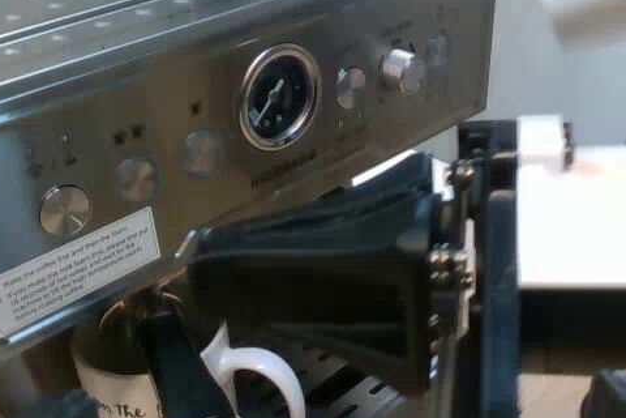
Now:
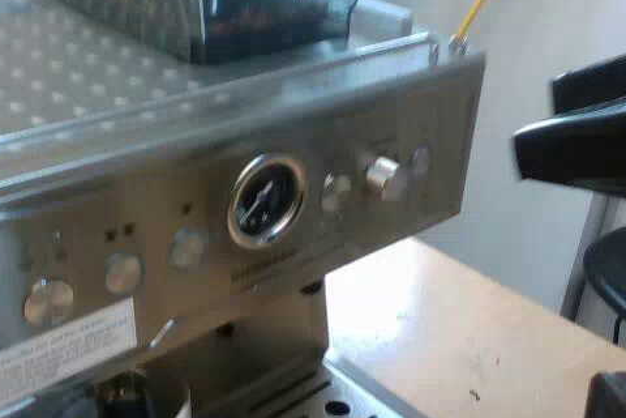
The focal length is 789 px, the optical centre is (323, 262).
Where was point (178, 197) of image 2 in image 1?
[185, 96]
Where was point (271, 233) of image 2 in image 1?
[288, 134]
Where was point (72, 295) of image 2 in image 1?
[88, 204]
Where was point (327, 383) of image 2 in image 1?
hidden
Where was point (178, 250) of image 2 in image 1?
[191, 154]
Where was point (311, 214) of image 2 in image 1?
[327, 113]
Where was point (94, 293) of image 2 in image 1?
[110, 201]
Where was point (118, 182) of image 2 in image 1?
[120, 80]
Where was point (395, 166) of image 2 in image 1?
[412, 57]
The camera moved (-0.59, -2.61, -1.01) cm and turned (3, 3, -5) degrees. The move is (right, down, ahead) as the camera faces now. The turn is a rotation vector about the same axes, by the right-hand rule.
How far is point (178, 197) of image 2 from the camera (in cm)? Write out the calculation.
Match in image 1: (185, 96)
Lens distortion: small
Corrected for the turn = (185, 96) rotated by (-3, -3, 5) degrees = (157, 124)
Parallax in y = 124 - 197 = -73 px
Pixels from centre = 124 - 262 = -138 px
Depth = (focal length * move down - pixels from centre * move ahead) / parallax = (789 * (-2.61) - (-138) * (-1.01)) / (-73) = (-2059.29 - 139.38) / (-73) = -2198.67 / (-73) = 30.1 cm
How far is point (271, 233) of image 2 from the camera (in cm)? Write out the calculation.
Match in image 1: (288, 134)
Lens distortion: small
Corrected for the turn = (288, 134) rotated by (-3, -3, 5) degrees = (256, 171)
Parallax in y = 171 - 233 = -62 px
Pixels from centre = 171 - 262 = -91 px
Depth = (focal length * move down - pixels from centre * move ahead) / parallax = (789 * (-2.61) - (-91) * (-1.01)) / (-62) = (-2059.29 - 91.91) / (-62) = -2151.2 / (-62) = 34.7 cm
